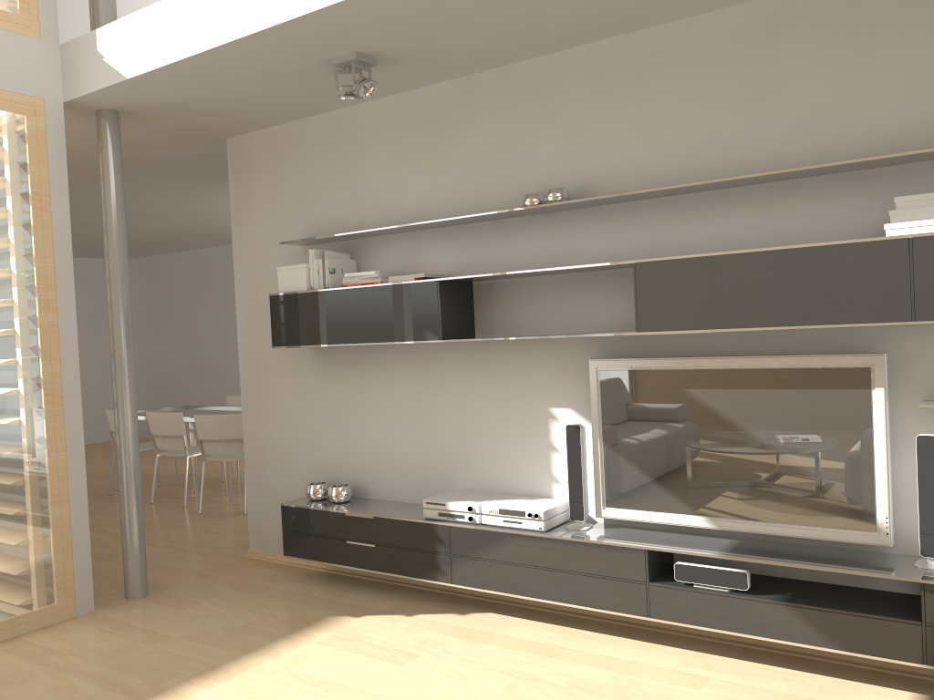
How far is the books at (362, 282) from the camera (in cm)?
433.6
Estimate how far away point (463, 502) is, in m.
4.067
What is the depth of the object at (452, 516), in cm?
409.2
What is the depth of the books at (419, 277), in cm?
416.8
